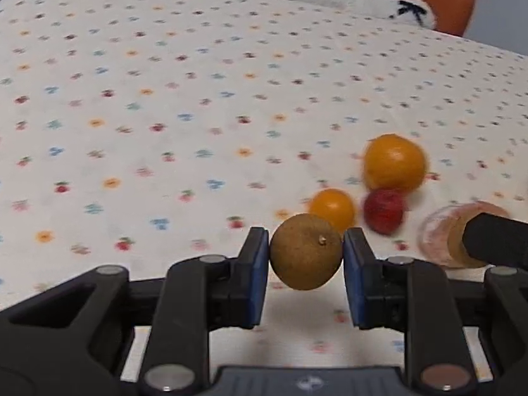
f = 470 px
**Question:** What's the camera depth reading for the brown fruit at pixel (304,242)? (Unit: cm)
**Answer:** Depth: 14.6 cm.

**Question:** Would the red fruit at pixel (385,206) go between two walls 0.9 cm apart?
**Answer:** No.

